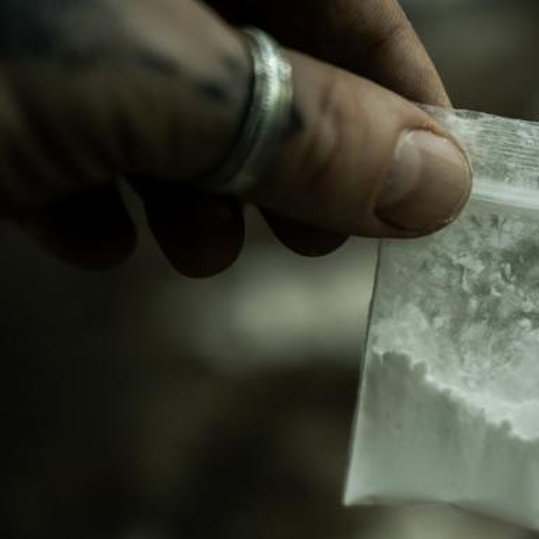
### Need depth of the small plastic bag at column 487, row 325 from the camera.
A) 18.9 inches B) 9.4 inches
B

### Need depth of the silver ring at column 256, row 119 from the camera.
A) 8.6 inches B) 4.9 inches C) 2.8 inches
A

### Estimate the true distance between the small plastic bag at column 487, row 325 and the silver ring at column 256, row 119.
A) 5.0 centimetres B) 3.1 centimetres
A

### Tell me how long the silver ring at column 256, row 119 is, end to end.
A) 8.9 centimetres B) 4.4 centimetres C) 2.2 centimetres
C

